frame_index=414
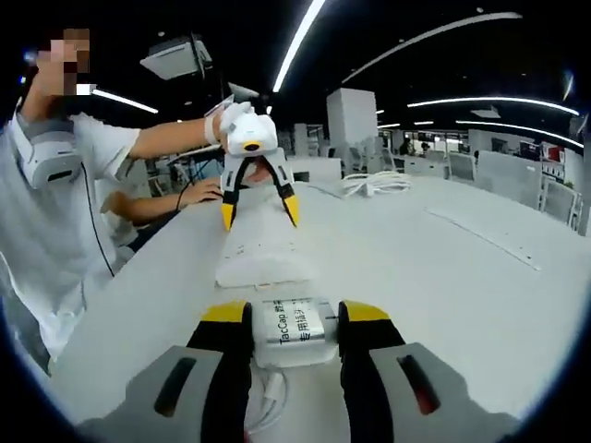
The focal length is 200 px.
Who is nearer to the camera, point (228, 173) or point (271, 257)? point (271, 257)
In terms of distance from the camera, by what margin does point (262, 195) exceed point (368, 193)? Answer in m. about 0.10 meters
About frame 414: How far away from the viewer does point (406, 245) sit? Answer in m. about 0.23 meters
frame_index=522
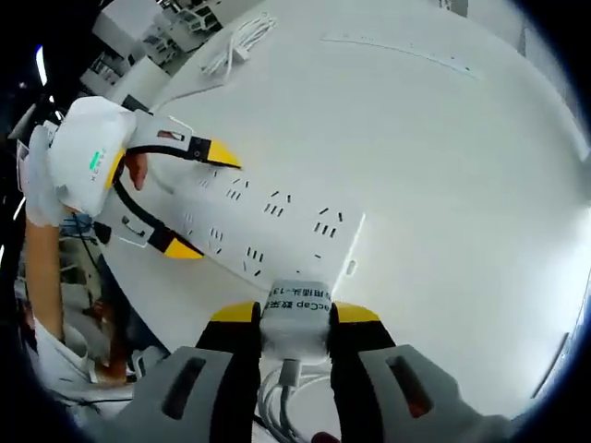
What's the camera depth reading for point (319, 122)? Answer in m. about 0.19 meters
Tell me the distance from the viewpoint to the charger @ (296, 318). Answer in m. about 0.08 meters
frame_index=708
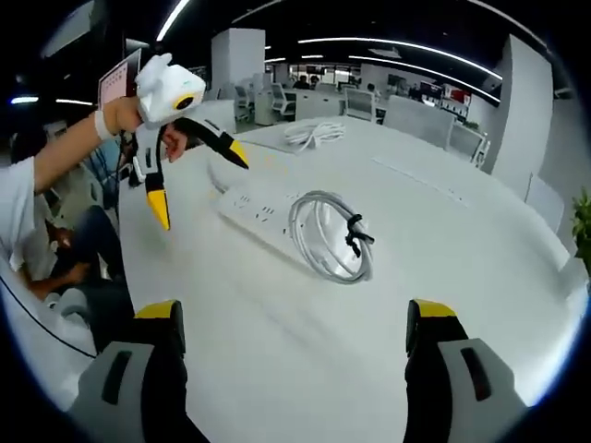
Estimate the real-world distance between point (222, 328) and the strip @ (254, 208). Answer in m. about 0.15 meters
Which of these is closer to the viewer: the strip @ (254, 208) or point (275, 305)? point (275, 305)
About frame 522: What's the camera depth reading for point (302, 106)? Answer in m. about 0.20 meters
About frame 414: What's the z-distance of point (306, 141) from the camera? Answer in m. about 5.36 meters
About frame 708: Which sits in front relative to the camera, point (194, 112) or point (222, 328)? point (222, 328)
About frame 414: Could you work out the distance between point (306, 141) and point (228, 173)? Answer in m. about 5.55 meters
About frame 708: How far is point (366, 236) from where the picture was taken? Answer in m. about 0.10 meters
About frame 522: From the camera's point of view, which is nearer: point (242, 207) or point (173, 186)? point (242, 207)
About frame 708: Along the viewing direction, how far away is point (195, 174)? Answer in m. about 0.39 meters
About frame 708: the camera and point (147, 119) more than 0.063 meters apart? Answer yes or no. yes
